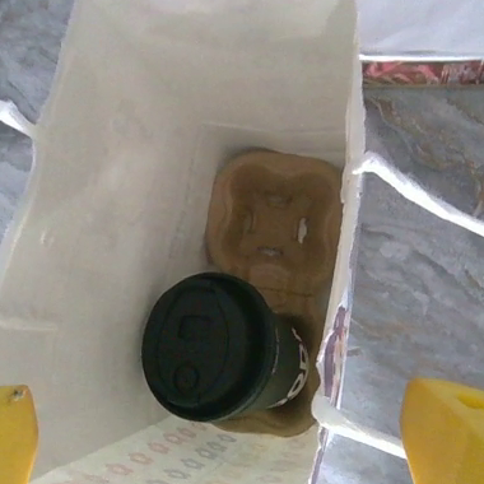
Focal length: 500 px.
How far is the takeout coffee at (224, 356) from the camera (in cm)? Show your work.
Physical size ≈ 8.3 cm
Opposite edges: (203, 273), (239, 415)
Apparent size = √((239 - 203)² + (415 - 273)²) = 146 px
Depth = focal length × physical size / apparent size = 500 × 8.3 / 146 = 28.4 cm
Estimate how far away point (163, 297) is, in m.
0.31
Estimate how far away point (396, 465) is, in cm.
37.8
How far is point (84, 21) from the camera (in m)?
0.21
